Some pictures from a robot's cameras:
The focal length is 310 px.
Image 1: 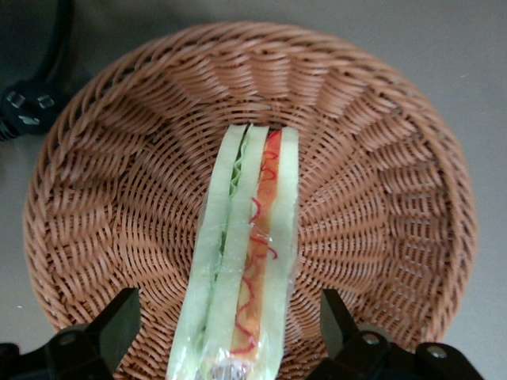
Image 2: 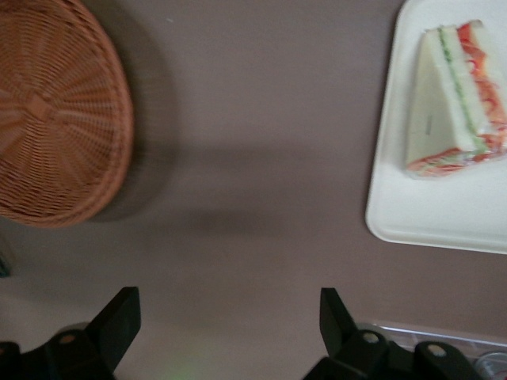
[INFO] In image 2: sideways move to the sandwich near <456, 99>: 19 cm to the right.
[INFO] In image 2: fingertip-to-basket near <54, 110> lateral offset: 24 cm to the left.
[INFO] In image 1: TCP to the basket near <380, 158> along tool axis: 7 cm.
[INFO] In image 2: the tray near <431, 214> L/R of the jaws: Right.
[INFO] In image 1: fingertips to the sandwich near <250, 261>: 2 cm.
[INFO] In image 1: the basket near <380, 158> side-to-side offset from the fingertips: 10 cm to the right.
